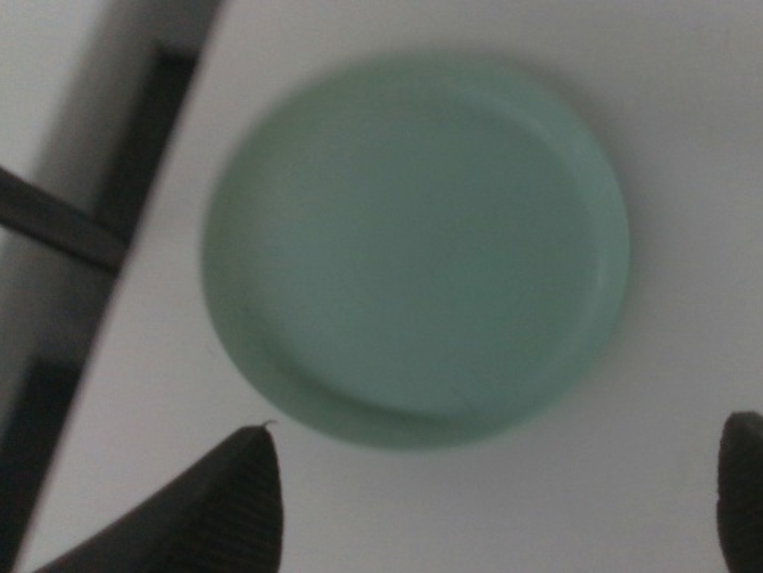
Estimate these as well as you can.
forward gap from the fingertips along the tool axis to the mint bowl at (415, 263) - 21.2 cm
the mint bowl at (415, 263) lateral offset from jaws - left: 3.2 cm
